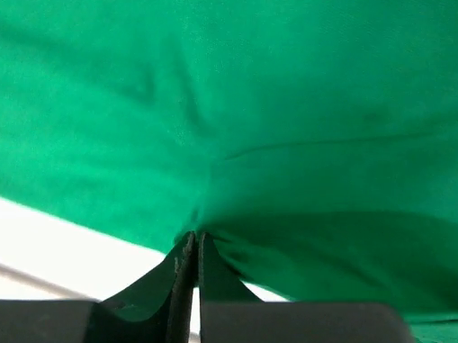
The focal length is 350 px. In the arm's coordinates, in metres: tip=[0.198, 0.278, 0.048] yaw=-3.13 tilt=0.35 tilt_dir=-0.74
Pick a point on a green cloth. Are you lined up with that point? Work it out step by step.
Green cloth: at (304, 121)
Where the gripper would land: (212, 205)
Gap right in the picture ≈ 0.037 m
Gap up in the picture ≈ 0.044 m
Picture right, in the arm's axes = (cos(yaw), sin(yaw)) = (cos(-3.13), sin(-3.13)) = (-1.000, -0.012)
Picture up, in the arm's axes = (-sin(yaw), cos(yaw)) = (0.012, -1.000)
Move = gap right × picture right + gap up × picture up = 0.037 × (-1.000, -0.012) + 0.044 × (0.012, -1.000) = (-0.036, -0.044) m
Target = tip + move = (0.198, 0.278) + (-0.036, -0.044) = (0.162, 0.234) m
Distance to move = √((-0.036)² + (-0.044)²) = 0.057 m
Lined up (within 0.02 m)? 0.057 ≥ 0.02, so no
